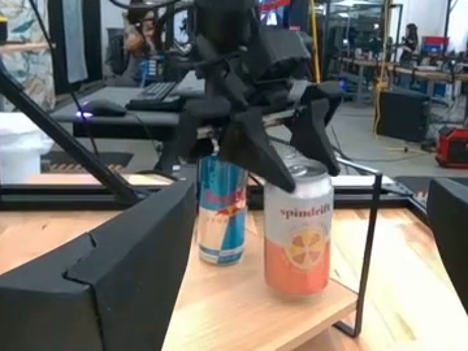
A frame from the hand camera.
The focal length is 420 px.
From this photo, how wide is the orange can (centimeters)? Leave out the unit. 6.2
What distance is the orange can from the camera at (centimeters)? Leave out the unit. 38.1
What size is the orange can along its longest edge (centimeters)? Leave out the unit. 13.5
